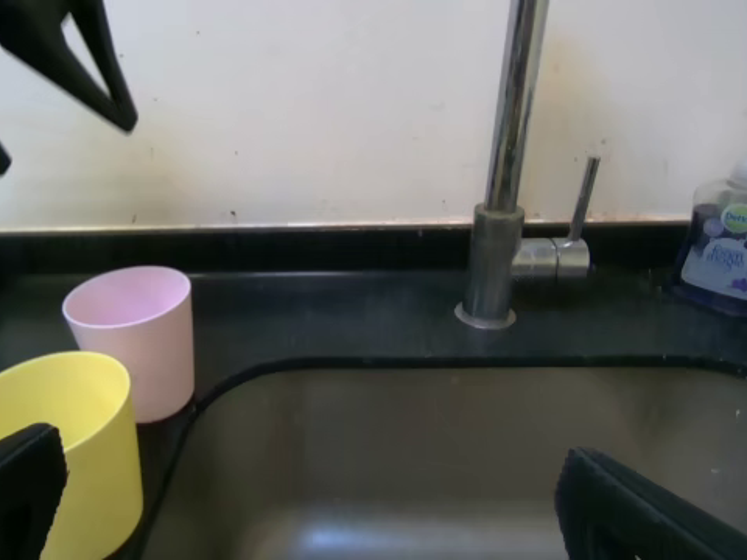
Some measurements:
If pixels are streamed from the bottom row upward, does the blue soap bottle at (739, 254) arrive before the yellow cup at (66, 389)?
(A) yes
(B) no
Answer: (B)
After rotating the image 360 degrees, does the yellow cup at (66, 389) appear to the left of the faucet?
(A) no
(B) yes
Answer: (B)
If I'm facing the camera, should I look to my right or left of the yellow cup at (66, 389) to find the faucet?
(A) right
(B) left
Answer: (B)
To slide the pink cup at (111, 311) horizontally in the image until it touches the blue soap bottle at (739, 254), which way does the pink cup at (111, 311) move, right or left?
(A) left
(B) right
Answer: (B)
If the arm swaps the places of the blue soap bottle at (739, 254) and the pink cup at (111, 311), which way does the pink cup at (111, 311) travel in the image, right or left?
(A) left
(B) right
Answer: (B)
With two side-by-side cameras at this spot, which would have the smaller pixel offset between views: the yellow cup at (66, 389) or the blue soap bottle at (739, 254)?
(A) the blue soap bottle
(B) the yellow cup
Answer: (A)
